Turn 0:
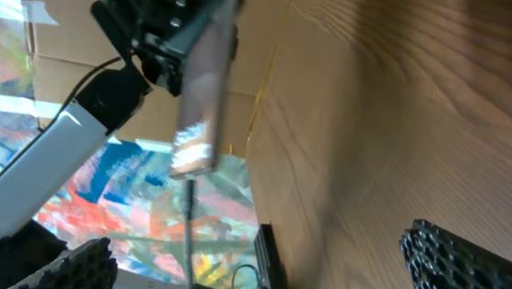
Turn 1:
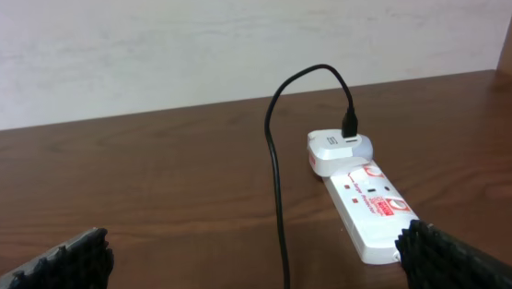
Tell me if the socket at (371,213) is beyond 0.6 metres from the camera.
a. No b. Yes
a. No

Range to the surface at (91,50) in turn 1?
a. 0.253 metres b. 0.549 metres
b. 0.549 metres

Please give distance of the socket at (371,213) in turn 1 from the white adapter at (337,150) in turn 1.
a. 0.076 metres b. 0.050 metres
a. 0.076 metres

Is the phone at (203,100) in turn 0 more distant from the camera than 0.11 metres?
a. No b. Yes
b. Yes

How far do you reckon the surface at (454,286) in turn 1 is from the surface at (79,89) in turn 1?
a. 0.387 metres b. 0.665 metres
b. 0.665 metres

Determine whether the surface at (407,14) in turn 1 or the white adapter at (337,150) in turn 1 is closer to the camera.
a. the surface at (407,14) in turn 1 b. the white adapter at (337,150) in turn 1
b. the white adapter at (337,150) in turn 1

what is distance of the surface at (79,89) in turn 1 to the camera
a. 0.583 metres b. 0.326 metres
a. 0.583 metres

